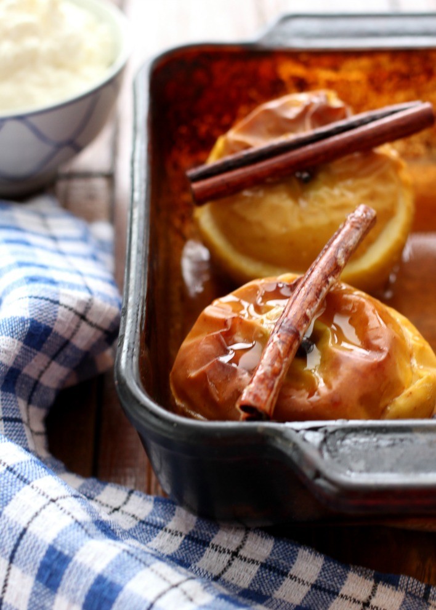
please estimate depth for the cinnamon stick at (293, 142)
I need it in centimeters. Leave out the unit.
35.9
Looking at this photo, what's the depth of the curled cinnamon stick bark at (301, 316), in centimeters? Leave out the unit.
29.9
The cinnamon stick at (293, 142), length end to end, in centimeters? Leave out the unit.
8.2
